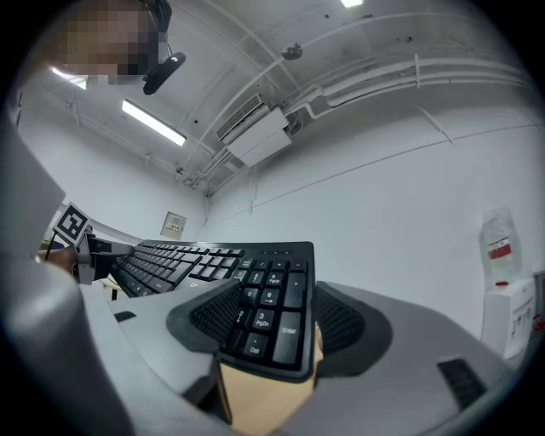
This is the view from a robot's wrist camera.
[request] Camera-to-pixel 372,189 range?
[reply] Roughly 0.94 m from the viewpoint.
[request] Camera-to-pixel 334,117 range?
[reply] Roughly 1.53 m from the viewpoint.
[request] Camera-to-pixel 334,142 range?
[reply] Roughly 1.38 m from the viewpoint.
